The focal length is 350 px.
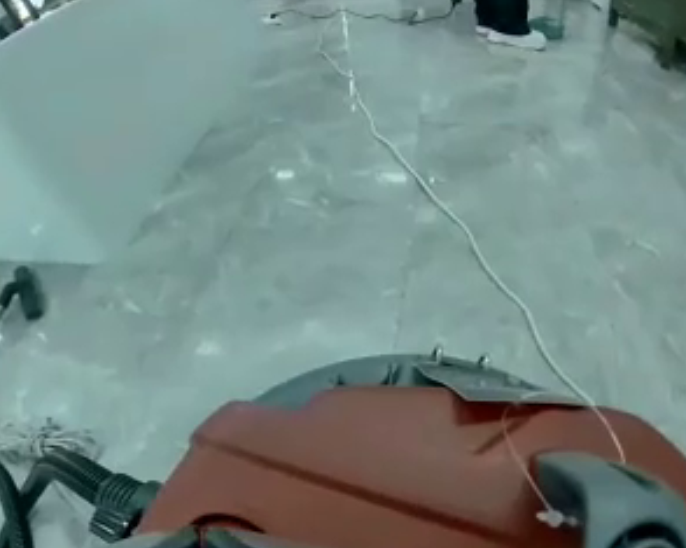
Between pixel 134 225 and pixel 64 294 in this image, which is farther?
pixel 134 225

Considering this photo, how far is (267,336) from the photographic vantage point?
0.640m

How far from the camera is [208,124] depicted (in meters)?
1.200

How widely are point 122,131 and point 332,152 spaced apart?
566mm

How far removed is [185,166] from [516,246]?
92.7 cm

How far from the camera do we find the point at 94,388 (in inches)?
22.28

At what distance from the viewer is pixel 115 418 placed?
0.525 m

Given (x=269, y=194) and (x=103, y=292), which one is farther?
(x=269, y=194)

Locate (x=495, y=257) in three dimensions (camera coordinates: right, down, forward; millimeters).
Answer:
(308, -39, 758)

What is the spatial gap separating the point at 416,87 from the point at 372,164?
0.522m

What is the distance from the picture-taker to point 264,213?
87.3cm

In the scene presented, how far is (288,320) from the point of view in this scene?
0.665 meters

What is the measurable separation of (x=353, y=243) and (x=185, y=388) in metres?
0.457

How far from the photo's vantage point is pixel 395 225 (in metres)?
0.822

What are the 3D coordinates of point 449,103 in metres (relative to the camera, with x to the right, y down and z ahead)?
(0.361, -0.547, 1.201)

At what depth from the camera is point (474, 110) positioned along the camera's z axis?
1.167 metres

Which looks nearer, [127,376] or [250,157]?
[127,376]

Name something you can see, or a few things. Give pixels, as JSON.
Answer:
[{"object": "red vacuum cleaner", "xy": [430, 476]}]
